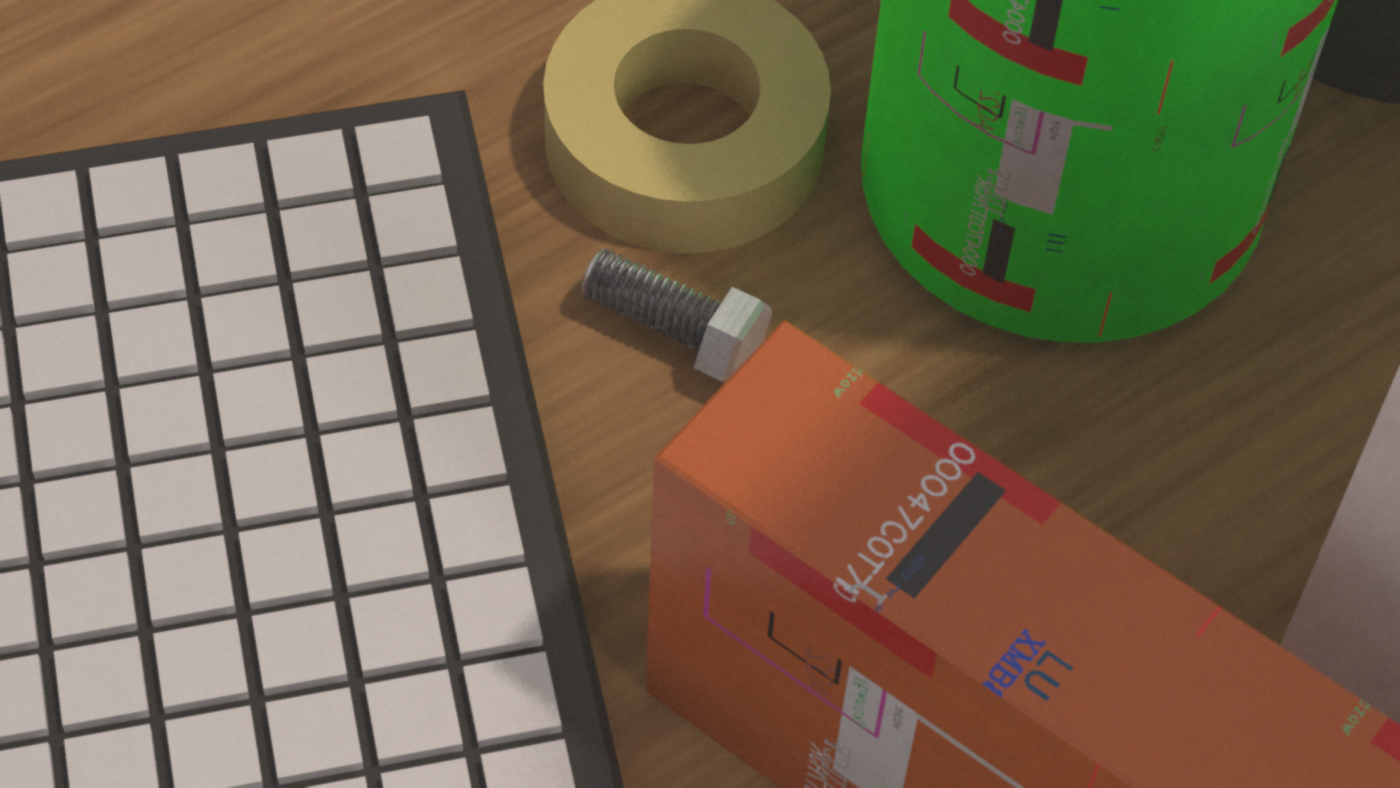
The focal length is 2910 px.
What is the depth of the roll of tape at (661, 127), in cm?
62.9
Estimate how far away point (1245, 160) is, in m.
0.577
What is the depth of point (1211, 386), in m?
0.618
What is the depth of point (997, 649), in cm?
48.1
